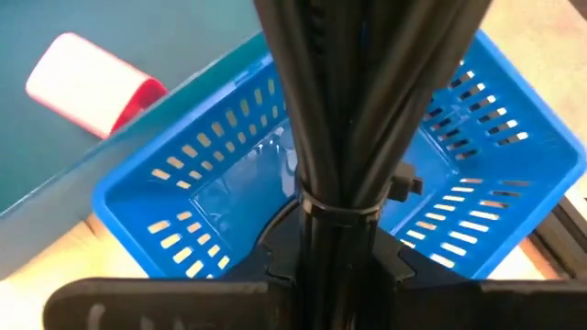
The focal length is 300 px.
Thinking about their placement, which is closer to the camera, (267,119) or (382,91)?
(382,91)

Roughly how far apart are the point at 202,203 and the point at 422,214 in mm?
117

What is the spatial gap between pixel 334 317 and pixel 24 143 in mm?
171

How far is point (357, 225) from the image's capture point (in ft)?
0.21

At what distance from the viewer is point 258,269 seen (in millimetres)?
63

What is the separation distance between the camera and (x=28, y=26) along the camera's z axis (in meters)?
0.15

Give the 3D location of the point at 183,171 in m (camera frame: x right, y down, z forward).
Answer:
(-0.047, 0.002, 0.127)

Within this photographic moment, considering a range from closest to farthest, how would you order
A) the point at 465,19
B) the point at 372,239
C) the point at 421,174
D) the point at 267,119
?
the point at 465,19 → the point at 372,239 → the point at 267,119 → the point at 421,174

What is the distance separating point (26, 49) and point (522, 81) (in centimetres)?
23.4

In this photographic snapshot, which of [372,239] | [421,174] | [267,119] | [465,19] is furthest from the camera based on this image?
[421,174]

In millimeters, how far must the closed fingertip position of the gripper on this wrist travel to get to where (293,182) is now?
53

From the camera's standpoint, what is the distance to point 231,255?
152 millimetres

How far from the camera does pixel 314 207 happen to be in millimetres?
62

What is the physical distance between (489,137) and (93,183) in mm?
171

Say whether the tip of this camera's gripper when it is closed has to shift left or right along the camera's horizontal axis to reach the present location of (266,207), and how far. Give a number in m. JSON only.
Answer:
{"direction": "left", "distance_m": 0.025}

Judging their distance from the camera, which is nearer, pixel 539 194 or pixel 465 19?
pixel 465 19

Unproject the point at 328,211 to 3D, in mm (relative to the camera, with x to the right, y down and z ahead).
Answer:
(7, 9, 61)

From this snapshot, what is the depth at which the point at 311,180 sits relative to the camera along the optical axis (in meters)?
0.06

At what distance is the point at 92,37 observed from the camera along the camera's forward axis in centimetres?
15.8

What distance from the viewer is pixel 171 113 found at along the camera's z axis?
9.7 cm

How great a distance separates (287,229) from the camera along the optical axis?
0.279ft

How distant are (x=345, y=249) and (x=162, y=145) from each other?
0.07 meters

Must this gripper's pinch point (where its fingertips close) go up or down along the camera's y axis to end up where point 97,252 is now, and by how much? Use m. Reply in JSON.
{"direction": "down", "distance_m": 0.024}

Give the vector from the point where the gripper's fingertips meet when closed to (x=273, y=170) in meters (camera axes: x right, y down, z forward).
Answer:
(-0.022, -0.017, 0.050)

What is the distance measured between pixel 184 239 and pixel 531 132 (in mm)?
151

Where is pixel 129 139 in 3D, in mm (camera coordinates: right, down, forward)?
(-52, -9, 94)

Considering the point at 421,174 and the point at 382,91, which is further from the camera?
the point at 421,174
